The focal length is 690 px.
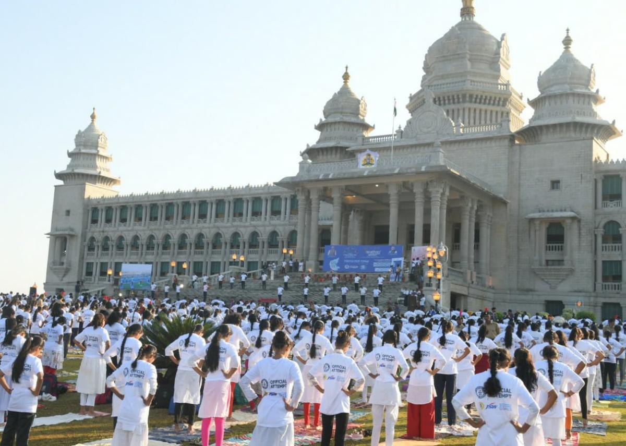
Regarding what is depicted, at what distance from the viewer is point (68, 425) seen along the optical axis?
39.9 feet

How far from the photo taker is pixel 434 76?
2240 inches

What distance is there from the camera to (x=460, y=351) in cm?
1329

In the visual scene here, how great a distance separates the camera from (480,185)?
45.4 meters

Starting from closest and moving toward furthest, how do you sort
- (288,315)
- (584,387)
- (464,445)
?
1. (464,445)
2. (584,387)
3. (288,315)

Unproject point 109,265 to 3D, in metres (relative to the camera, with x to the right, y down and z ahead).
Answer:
(-21.12, 4.38, 71.12)

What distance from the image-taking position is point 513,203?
158 ft

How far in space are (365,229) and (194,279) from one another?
1447 cm

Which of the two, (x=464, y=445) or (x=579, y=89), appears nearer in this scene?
(x=464, y=445)

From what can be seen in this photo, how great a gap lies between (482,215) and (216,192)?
95.9 feet

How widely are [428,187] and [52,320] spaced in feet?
99.6

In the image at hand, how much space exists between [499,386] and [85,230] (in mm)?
71168

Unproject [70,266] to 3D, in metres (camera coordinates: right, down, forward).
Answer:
(-25.46, 4.55, 72.06)

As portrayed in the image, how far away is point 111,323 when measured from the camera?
45.6 feet

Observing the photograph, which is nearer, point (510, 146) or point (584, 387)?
point (584, 387)

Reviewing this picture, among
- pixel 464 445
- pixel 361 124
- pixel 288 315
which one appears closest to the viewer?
pixel 464 445

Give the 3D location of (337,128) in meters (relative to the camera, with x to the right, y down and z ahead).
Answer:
(2.12, -8.12, 58.69)

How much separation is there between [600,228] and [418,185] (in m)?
13.0

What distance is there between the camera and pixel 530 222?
4719cm

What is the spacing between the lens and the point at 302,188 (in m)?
47.7

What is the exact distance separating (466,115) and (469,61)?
5.07 metres

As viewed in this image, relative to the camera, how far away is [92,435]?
11.4m

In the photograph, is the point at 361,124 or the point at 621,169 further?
the point at 361,124
